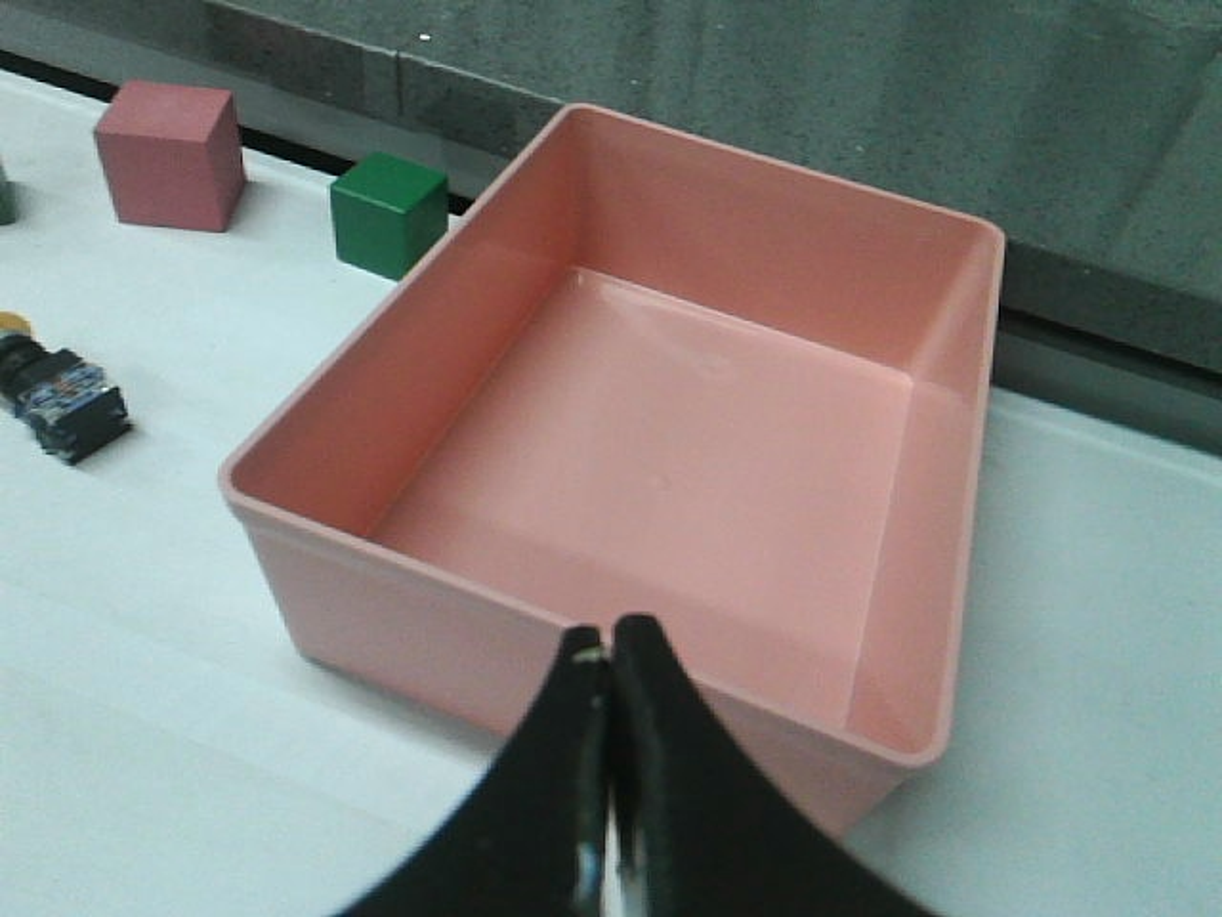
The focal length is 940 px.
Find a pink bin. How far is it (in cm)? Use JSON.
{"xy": [676, 390], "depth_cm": 50.9}
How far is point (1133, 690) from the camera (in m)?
0.42
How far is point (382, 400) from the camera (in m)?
0.39
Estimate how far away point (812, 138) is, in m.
0.55
